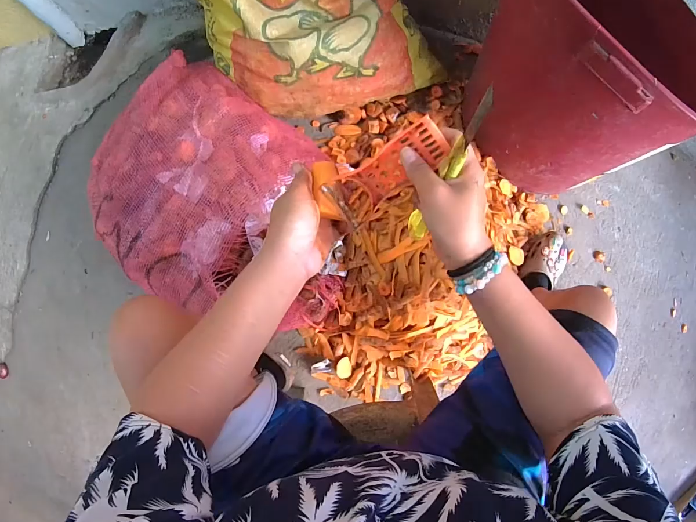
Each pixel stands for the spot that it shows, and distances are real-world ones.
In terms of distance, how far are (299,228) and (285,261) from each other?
1.21 inches

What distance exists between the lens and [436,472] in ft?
0.914

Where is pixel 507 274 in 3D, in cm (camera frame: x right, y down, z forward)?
(13.4, 0.9, 27.7)

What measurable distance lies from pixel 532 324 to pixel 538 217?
609mm

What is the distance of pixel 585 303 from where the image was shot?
1.066 feet

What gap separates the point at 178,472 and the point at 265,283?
16.7cm

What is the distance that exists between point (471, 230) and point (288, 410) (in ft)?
0.923

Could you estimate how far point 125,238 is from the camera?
627 millimetres

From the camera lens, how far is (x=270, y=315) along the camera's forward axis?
0.301 m

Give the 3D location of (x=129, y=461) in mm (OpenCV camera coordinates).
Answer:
(-145, 131, 177)

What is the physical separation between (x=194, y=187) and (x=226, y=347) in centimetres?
44.5

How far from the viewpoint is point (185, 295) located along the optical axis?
673mm

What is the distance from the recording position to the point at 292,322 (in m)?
0.726

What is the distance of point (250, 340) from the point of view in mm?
292

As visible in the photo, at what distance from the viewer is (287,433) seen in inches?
14.22

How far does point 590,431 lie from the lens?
0.713 feet

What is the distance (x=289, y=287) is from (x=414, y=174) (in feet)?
0.476

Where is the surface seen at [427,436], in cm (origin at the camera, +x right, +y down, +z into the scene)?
(9.8, 20.6, 38.1)
